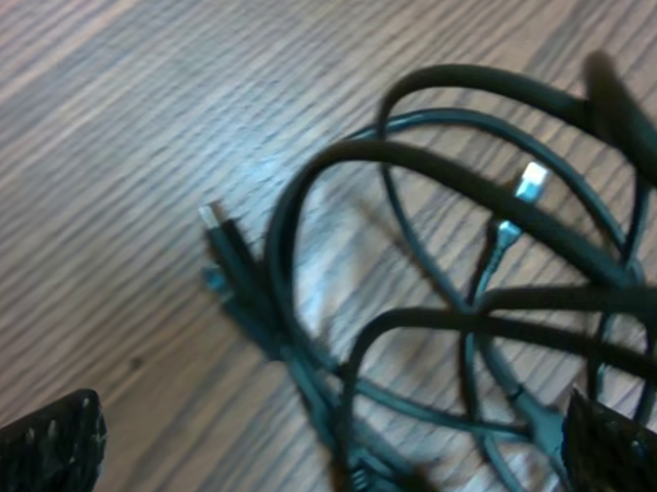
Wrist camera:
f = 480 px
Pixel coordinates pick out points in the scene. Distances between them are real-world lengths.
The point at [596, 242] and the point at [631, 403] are 65 millimeters apart.
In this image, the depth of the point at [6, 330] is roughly 148 millimeters.
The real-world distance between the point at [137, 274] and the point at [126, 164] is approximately 36 millimeters.
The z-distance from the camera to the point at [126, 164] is 157 millimeters.
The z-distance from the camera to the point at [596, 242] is 184 millimeters.
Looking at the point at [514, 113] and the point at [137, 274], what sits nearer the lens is the point at [137, 274].
